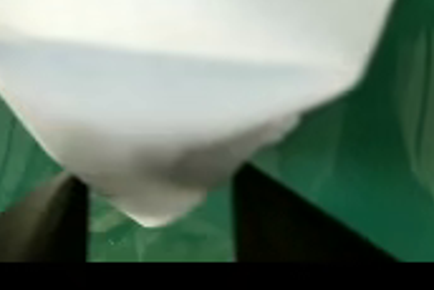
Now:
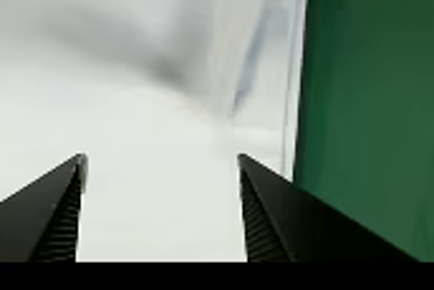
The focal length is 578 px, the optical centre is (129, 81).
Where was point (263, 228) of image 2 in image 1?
on the gripper
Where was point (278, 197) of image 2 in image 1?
on the gripper
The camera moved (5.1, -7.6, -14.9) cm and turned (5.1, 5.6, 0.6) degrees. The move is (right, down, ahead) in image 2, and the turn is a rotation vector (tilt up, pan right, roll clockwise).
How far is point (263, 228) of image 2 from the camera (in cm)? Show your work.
Match in image 1: it moves with the camera, so can't triangulate
Depth ≈ 13.9 cm
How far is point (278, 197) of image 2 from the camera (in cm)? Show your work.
Match in image 1: it moves with the camera, so can't triangulate
Depth ≈ 13.4 cm
